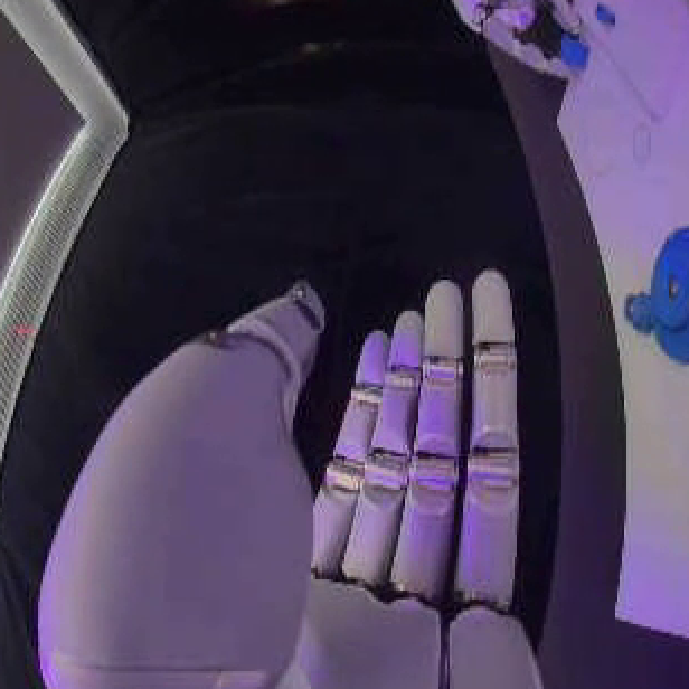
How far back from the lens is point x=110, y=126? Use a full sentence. The estimated depth of point x=110, y=126 from the camera is 130.8 cm.
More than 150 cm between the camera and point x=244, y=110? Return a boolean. False
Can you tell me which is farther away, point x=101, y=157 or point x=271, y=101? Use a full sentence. Between point x=271, y=101 and point x=101, y=157, the one that lies farther from the camera is point x=101, y=157.
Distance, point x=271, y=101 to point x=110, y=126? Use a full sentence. Point x=271, y=101 and point x=110, y=126 sit about 117.2 cm from each other.
